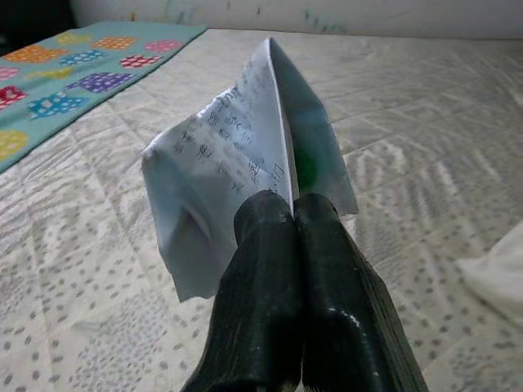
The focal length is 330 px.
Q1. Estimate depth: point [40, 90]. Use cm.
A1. About 78.8 cm.

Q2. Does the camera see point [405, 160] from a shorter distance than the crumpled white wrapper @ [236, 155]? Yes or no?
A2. no

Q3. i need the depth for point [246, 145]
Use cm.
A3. Somewhere near 13.5 cm.

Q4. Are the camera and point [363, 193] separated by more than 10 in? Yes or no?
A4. yes

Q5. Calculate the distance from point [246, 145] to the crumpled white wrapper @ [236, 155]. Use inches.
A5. Around 0.2 in.

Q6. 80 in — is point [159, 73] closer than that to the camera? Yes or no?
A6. yes

